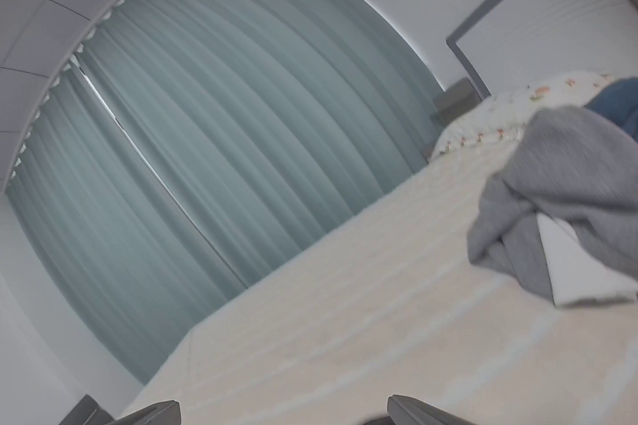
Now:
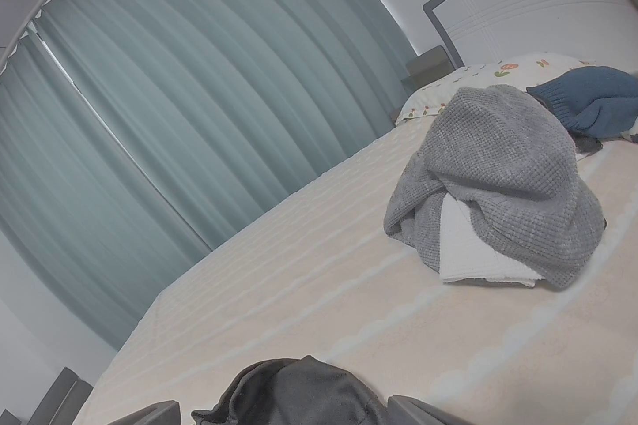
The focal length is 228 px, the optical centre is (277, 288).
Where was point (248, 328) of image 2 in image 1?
[317, 371]
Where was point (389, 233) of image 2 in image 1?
[473, 261]
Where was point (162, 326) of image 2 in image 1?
[198, 363]
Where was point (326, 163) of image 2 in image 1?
[363, 201]
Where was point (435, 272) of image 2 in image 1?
[545, 297]
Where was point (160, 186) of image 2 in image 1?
[198, 222]
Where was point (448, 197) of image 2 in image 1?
[543, 218]
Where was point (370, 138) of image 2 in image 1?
[406, 174]
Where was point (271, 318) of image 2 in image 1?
[347, 360]
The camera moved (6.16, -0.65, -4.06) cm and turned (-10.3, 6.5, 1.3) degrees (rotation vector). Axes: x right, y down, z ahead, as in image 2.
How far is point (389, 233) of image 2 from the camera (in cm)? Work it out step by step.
Same point in image 1: (473, 261)
Lens distortion: too large to triangulate
Depth ≈ 27.3 cm
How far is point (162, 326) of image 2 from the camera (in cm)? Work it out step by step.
Same point in image 1: (198, 363)
Lens distortion: too large to triangulate
Depth ≈ 65.4 cm
